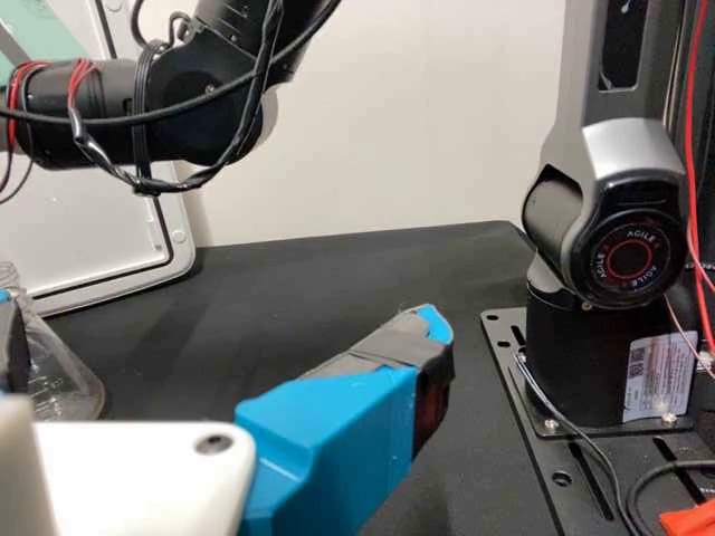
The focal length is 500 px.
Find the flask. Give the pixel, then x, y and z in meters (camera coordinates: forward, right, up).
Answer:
(45, 381), at (0.372, -0.227, -0.082)

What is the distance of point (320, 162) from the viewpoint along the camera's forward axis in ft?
2.310

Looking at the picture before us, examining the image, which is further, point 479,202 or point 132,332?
point 479,202

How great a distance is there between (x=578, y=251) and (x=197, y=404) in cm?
30.4

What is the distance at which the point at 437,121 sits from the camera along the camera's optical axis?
0.681m

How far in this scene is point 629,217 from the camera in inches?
9.31

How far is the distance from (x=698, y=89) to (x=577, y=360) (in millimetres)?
152

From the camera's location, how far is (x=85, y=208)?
23.09 inches

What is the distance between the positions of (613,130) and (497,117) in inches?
18.18

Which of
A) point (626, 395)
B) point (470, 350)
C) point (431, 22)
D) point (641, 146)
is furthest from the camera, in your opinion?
point (431, 22)

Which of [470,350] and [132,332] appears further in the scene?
[132,332]

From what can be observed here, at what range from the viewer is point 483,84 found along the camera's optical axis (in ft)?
2.175

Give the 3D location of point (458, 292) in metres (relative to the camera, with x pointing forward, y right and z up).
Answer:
(0.529, 0.110, -0.024)

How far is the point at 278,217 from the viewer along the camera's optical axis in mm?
737

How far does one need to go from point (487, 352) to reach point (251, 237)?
1.442ft

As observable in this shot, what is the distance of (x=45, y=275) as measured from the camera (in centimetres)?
58.8

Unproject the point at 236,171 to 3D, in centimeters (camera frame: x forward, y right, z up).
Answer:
(71.1, -16.9, 14.0)

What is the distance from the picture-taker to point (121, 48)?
1.785ft
